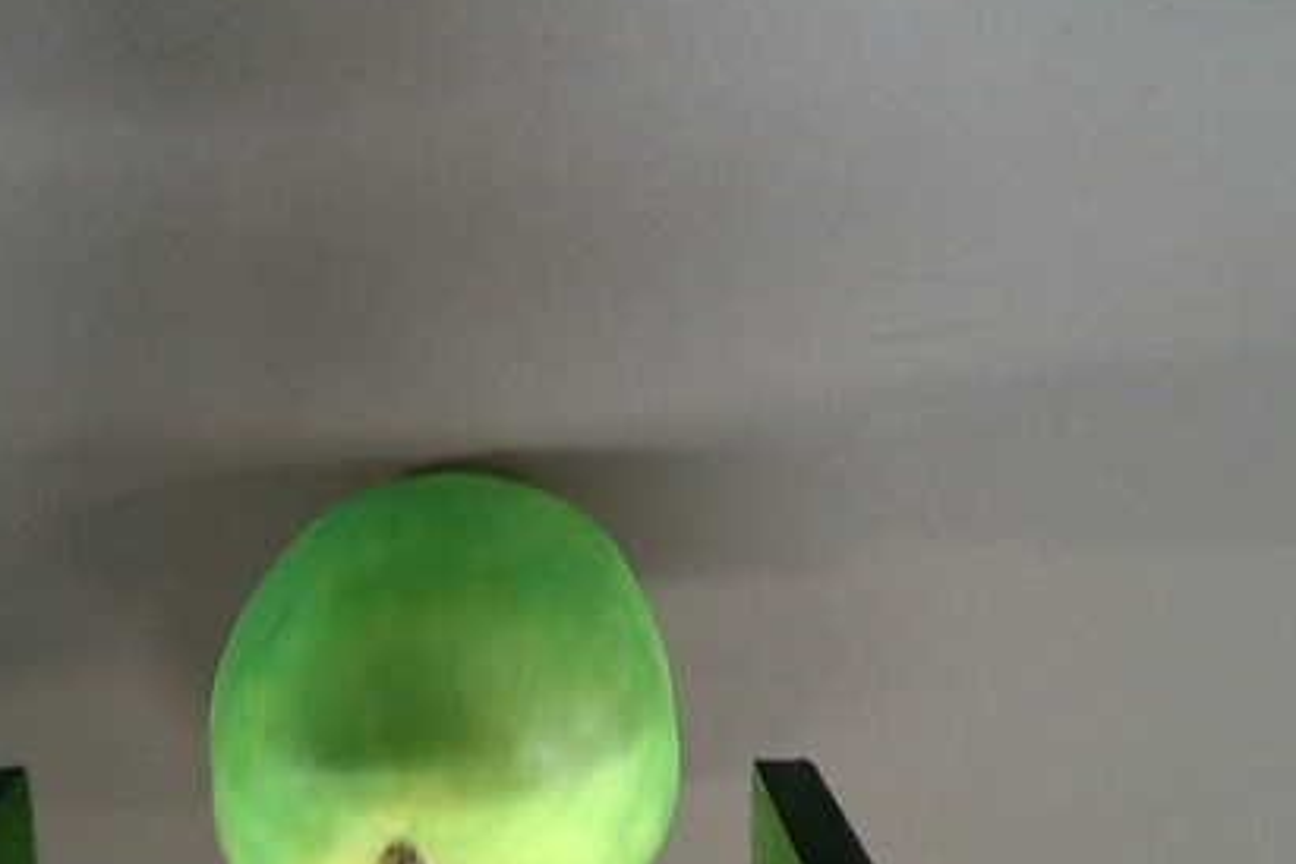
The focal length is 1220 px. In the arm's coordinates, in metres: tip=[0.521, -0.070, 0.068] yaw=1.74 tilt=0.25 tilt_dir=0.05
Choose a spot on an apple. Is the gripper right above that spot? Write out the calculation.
Apple: pixel (443, 723)
Going straight down, the gripper lands at: (405, 684)
Gap right in the picture ~ 0.005 m
Gap up in the picture ~ -0.005 m
Picture right, in the arm's axes = (cos(yaw), sin(yaw)) = (cos(1.74), sin(1.74)) = (-0.168, 0.986)
Picture up, in the arm's axes = (-sin(yaw), cos(yaw)) = (-0.986, -0.168)
Move = gap right * picture right + gap up * picture up = 0.005 * (-0.168, 0.986) + (-0.005) * (-0.986, -0.168) = (0.004, 0.006) m
Target = tip + move = (0.521, -0.070) + (0.004, 0.006) = (0.525, -0.064) m
Distance to move = sqrt(0.004**2 + 0.006**2) = 0.007 m
Lined up (within 0.02 m)? 0.007 < 0.02, so yes
